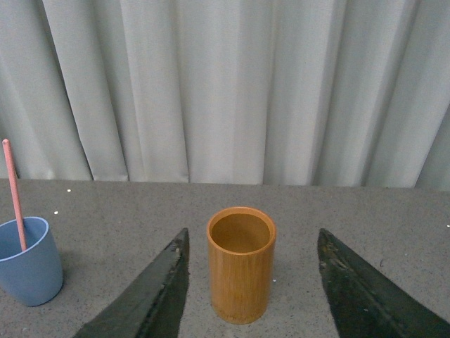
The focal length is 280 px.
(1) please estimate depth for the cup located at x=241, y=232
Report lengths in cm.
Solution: That's 37.1 cm.
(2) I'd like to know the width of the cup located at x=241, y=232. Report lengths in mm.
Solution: Something like 74 mm.
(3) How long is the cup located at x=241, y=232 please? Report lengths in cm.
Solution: My estimate is 14.7 cm.
